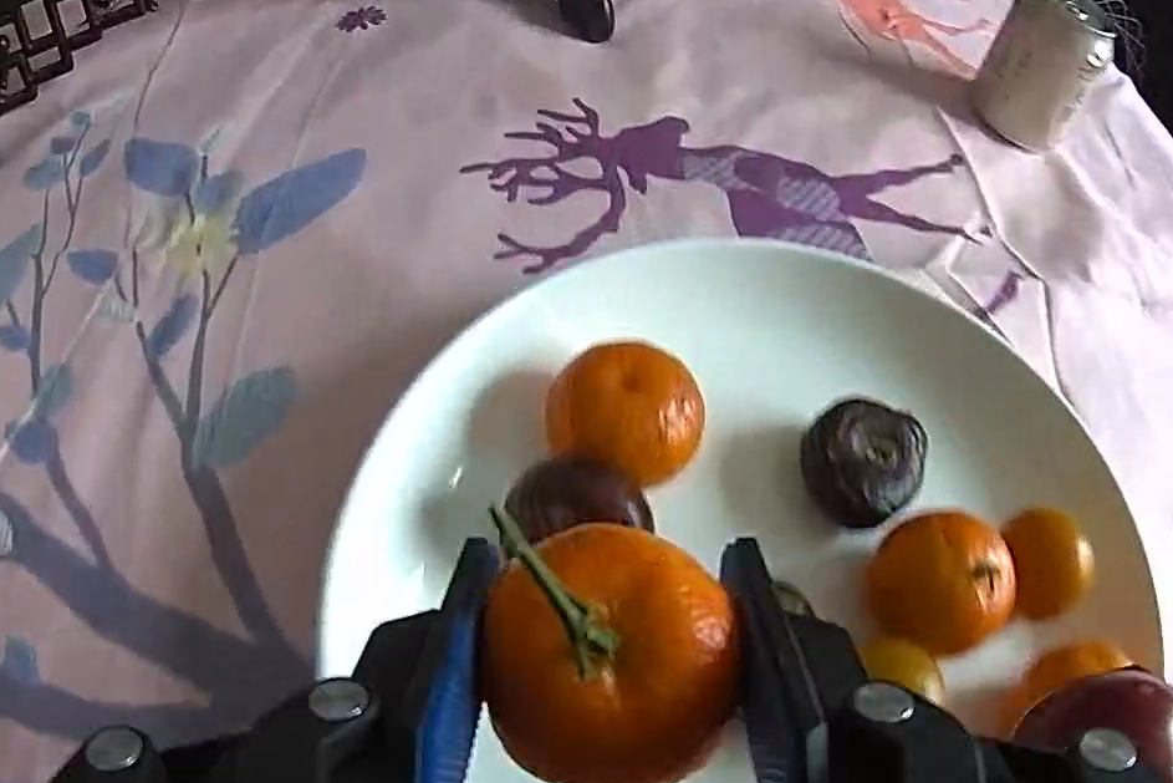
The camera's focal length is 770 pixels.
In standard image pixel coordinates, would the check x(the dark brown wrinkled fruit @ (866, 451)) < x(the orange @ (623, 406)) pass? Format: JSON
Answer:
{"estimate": "no"}
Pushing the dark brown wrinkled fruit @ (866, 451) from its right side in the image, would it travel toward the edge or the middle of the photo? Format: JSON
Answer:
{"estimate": "the middle"}
